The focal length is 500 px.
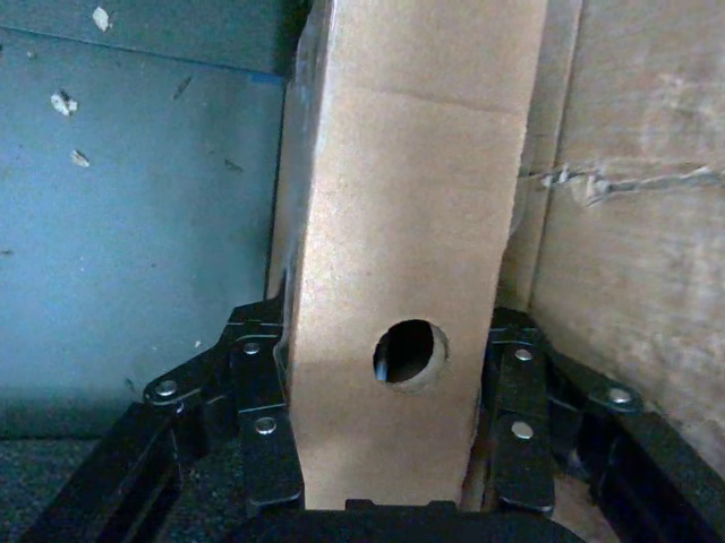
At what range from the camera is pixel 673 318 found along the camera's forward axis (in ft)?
0.38

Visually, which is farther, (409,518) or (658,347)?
(658,347)

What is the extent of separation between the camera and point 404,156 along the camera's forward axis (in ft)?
0.37

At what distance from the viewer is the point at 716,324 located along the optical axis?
10.7 centimetres

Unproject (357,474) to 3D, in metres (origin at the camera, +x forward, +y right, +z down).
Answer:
(0.120, -0.001, 0.050)

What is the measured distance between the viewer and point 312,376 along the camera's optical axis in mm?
114

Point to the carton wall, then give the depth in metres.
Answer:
(681, 226), 0.117 metres

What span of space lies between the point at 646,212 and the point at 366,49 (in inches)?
3.13

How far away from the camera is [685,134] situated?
0.387 feet

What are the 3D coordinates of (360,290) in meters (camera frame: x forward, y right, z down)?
(0.114, -0.001, 0.004)

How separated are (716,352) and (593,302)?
0.113ft

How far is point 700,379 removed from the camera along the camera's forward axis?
0.359 ft

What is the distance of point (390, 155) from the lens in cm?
11.1

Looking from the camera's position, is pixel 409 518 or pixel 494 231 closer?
pixel 409 518

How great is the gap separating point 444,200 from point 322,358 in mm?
46

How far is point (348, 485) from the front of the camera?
120mm

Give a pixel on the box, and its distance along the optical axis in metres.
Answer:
(397, 203), 0.113 metres
